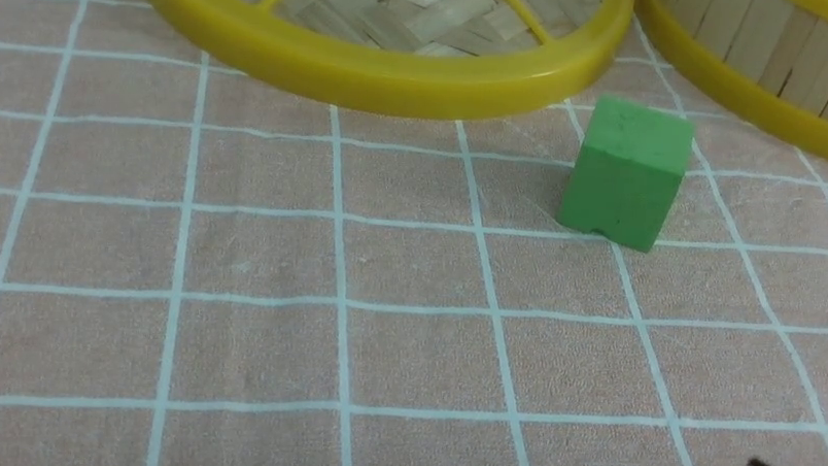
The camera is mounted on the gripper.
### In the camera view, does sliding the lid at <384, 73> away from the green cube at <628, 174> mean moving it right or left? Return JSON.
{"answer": "left"}

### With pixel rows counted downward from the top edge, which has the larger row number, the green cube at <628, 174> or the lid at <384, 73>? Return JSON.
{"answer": "the green cube"}

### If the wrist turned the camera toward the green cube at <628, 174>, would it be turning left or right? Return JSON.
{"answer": "right"}

